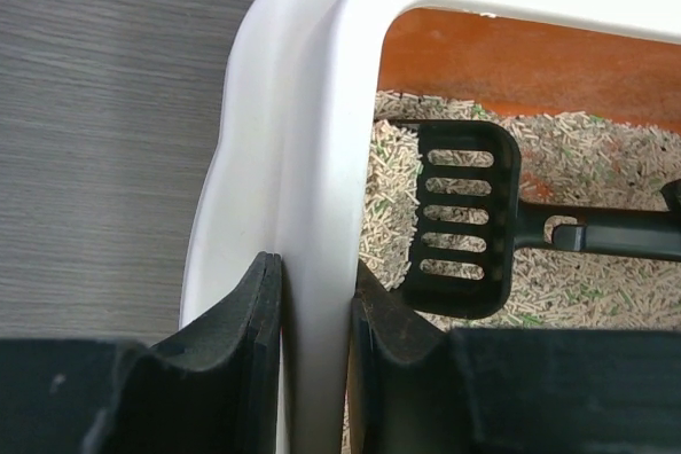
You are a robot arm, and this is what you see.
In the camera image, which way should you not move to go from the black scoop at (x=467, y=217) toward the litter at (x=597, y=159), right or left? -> left
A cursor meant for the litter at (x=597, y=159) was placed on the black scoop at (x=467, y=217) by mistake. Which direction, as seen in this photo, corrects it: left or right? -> right
